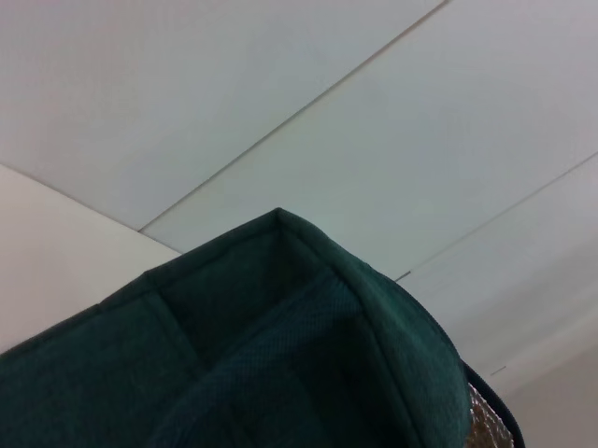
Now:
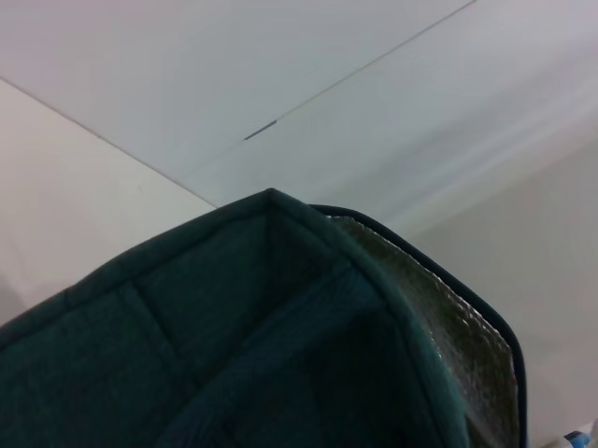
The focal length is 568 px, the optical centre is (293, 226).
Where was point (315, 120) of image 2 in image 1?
[445, 268]
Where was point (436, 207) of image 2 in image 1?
[584, 333]
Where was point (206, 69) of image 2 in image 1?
[350, 242]
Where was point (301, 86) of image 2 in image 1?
[430, 244]
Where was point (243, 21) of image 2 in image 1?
[379, 206]
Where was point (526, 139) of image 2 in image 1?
out of view
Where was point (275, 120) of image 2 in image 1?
[408, 272]
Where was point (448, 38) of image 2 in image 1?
[563, 193]
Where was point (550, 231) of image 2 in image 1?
out of view
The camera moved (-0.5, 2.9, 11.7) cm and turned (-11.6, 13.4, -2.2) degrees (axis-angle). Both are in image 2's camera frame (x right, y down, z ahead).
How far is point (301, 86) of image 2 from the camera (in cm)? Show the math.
Same point in image 1: (430, 244)
Lens distortion: small
With the camera's turn undone = (430, 244) rotated by (11.6, -13.4, 2.2) degrees = (297, 131)
Disparity in y = 131 − 86 = 45 px
Pixels from centre = 131 − 226 = -95 px
Depth = (focal length × move down − pixels from centre × move ahead) / disparity = (568 × 2.9 − (-95) × 11.7) / 45 = (1647.2 − (-1111.5)) / 45 = 2758.7 / 45 = 61.3 cm
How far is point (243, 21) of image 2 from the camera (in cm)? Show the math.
Same point in image 1: (379, 206)
Lens distortion: small
With the camera's turn undone = (379, 206) rotated by (11.6, -13.4, 2.2) degrees = (248, 89)
Disparity in y = 89 − 21 = 68 px
Pixels from centre = 89 − 226 = -137 px
Depth = (focal length × move down − pixels from centre × move ahead) / disparity = (568 × 2.9 − (-137) × 11.7) / 68 = (1647.2 − (-1602.9)) / 68 = 3250.1 / 68 = 47.8 cm
